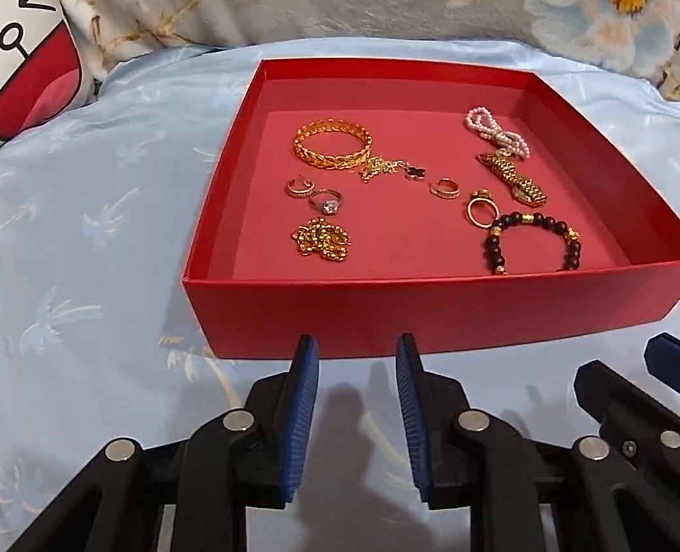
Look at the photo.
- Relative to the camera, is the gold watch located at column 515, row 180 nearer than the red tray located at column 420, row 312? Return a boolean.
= false
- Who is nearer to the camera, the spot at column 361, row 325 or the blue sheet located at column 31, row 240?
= spot at column 361, row 325
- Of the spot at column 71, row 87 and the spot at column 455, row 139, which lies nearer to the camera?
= spot at column 455, row 139
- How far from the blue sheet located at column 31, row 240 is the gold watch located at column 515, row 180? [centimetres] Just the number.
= 33.1
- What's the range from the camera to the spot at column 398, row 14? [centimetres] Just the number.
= 37.9
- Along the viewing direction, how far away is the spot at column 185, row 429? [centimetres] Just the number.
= 13.9
